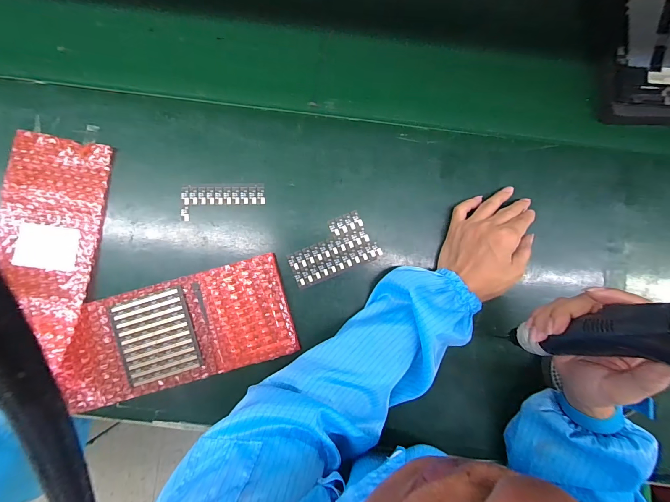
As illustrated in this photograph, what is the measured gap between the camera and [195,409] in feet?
1.247

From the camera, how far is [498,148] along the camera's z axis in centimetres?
39.4

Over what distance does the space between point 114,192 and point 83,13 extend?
23.1 cm

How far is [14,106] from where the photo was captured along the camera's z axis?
384mm

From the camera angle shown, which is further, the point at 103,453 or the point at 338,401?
the point at 103,453

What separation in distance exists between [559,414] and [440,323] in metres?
0.146

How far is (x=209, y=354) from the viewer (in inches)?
14.94

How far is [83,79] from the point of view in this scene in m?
0.419

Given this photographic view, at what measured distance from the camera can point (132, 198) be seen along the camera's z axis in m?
0.385

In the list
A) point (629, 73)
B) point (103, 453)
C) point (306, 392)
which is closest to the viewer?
point (306, 392)

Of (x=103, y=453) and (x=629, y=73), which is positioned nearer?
(x=629, y=73)

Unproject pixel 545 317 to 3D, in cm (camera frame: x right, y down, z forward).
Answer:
(18.7, 5.9, 28.5)

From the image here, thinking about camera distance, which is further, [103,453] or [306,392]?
[103,453]

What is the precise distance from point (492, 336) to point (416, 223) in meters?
0.170

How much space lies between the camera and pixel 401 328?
0.332m

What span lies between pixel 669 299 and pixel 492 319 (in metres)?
0.201

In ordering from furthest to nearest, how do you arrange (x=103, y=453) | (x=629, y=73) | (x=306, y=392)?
1. (x=103, y=453)
2. (x=629, y=73)
3. (x=306, y=392)

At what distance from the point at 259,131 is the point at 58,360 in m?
0.339

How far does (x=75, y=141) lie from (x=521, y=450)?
613 millimetres

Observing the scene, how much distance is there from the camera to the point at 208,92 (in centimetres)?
42.7

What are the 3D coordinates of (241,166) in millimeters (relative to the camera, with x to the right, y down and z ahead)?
(-113, -102, 388)

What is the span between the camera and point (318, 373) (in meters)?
0.323

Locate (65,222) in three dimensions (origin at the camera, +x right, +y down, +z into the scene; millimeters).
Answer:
(-316, -33, 378)
